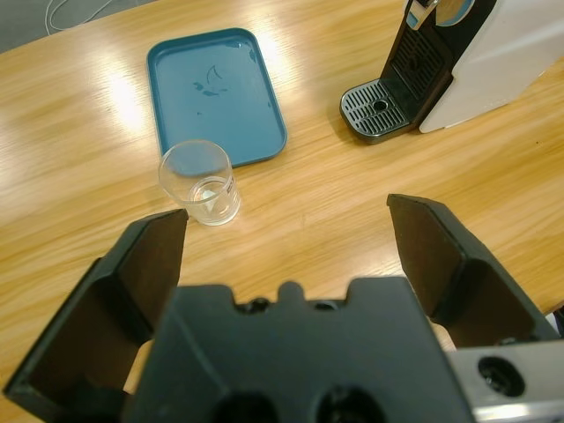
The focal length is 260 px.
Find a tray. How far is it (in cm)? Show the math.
Position in the image: (212, 92)
Endpoints: (154, 112), (272, 89)
Apparent size = √((272 - 154)² + (112 - 89)²) = 120 px
Actual size ≈ 17.2 cm
Distance from the camera = focal length · actual size / apparent size = 260 · 17.2 / 120 = 37.3 cm
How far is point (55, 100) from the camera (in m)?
0.379
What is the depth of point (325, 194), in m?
0.347
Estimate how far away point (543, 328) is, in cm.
5.6
